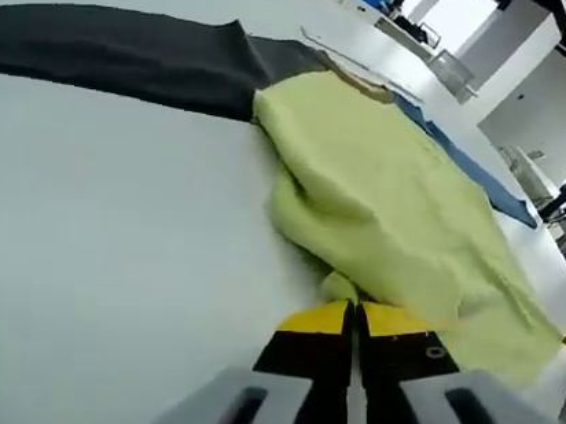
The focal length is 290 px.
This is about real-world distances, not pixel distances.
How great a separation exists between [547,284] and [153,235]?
526 mm

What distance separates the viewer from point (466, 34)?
360.6 cm

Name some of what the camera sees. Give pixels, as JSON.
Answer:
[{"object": "dark grey sleeve", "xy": [92, 51]}]

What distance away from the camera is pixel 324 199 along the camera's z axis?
0.154 meters

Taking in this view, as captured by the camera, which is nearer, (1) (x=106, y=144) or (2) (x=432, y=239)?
(1) (x=106, y=144)

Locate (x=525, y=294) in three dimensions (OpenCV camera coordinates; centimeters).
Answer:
(26.0, 10.4, 22.9)

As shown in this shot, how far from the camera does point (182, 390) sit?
84 millimetres

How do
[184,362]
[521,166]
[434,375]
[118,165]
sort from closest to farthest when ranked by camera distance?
1. [434,375]
2. [184,362]
3. [118,165]
4. [521,166]

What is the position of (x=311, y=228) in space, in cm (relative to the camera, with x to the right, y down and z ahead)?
(1.4, 0.8, 14.6)

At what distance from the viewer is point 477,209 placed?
30.1cm

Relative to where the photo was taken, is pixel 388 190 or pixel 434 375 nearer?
pixel 434 375

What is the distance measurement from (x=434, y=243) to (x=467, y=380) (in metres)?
0.172

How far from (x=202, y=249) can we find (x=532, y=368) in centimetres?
29.5

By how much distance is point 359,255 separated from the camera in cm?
13.8

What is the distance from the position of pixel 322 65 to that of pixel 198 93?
199 mm

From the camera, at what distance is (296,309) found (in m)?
0.128

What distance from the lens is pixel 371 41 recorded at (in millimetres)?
631

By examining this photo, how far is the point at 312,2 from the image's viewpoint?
59.7 cm
